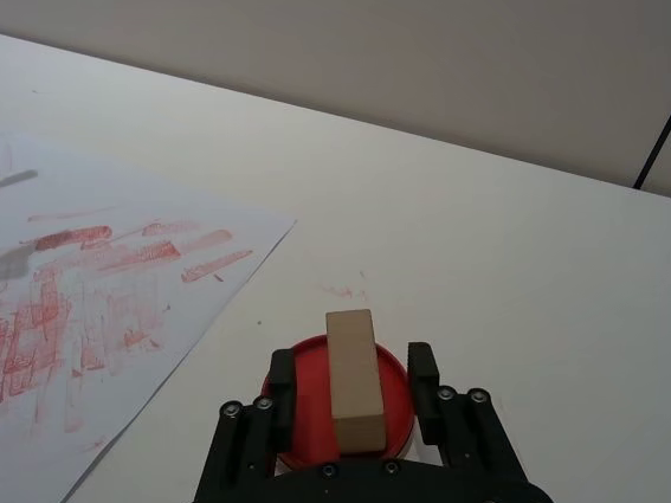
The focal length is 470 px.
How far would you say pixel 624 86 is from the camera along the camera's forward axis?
11.57 inches

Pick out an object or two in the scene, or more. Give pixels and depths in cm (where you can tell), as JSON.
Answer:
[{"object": "stamp", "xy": [354, 376], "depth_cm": 16.2}, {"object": "red disc", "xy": [307, 397]}]

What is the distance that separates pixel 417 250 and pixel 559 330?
0.295 ft

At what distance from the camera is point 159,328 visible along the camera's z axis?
0.24 metres

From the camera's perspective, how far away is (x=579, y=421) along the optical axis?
0.668ft

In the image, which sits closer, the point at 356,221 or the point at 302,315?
the point at 302,315

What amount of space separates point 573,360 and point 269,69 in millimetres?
332

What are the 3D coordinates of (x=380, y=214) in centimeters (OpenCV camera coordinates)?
(3.0, -2.4, 30.9)

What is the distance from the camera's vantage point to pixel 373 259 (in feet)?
0.92

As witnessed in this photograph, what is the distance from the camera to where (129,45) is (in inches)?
18.23

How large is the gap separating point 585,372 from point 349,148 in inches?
8.89

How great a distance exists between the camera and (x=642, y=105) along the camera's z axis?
0.30 metres

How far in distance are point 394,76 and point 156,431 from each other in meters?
0.30

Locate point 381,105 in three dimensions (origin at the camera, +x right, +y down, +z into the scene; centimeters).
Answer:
(3.8, -12.1, 38.4)

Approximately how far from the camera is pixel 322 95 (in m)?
0.40

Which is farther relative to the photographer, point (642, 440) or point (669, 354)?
point (669, 354)

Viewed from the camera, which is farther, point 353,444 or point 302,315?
point 302,315

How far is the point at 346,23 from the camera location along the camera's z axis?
351 mm
